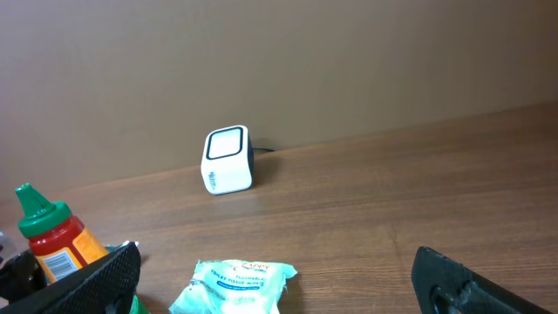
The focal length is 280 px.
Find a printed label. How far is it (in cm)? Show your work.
Location: (90, 248)
Opposite edges: (81, 254), (97, 240)
Span in pixels = √((97 - 81)² + (254 - 240)²) = 21 px
True span ≈ 2.0 cm
Depth = focal length × true span / span in pixels = 280 × 2.0 / 21 = 26.7 cm
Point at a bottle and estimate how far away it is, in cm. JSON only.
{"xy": [66, 248], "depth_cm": 26.5}
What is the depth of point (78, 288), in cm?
6.6
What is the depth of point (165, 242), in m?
0.435
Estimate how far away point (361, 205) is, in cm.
40.3
